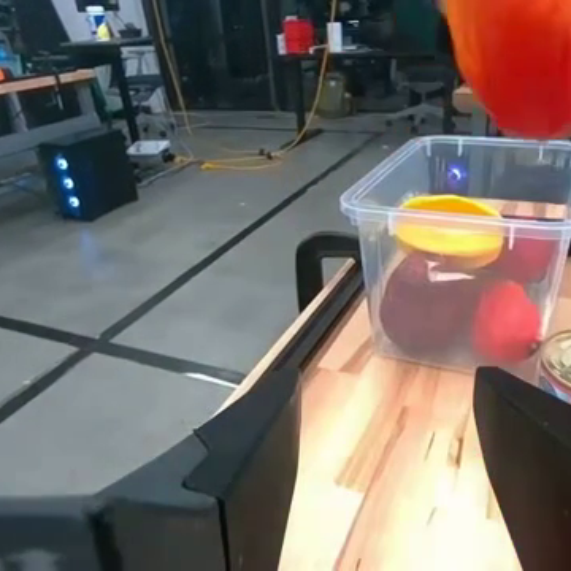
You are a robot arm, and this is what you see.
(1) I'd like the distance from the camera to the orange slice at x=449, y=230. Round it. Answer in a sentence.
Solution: The distance between the lens and the orange slice at x=449, y=230 is 37 centimetres.
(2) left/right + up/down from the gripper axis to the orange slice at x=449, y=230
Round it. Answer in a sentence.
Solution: The alignment correction needed for the orange slice at x=449, y=230 in the gripper frame is 6 centimetres right and 3 centimetres down.
